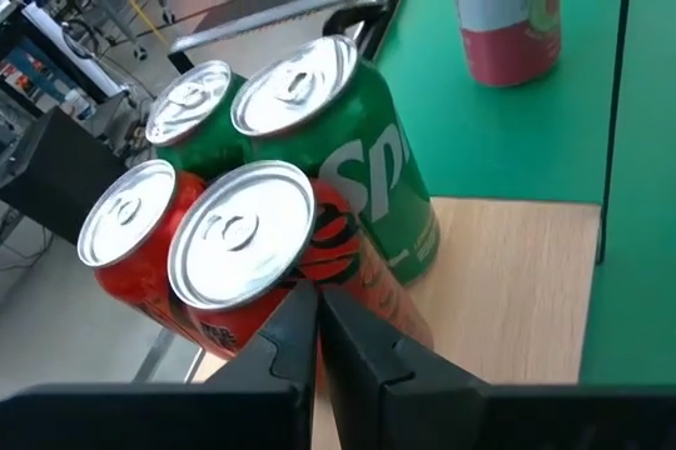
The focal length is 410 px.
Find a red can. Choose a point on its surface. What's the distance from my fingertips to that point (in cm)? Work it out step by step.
Where the fingertips would meet: pixel (317, 299), depth ≈ 11.0 cm
Red can: pixel (240, 231), depth ≈ 12.4 cm
Ahead = object depth - fingertip depth = 12.4 - 11.0 = 1.4 cm
Right of the fingertips ≈ -2.2 cm
Down from the fingertips ≈ -1.8 cm
Total distance = √(ahead² + right² + down²) = √(1.4² + (-2.2)² + (-1.8)²) = 3.2 cm
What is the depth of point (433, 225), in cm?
20.8
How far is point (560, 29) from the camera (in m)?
0.292
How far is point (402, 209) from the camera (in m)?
0.180
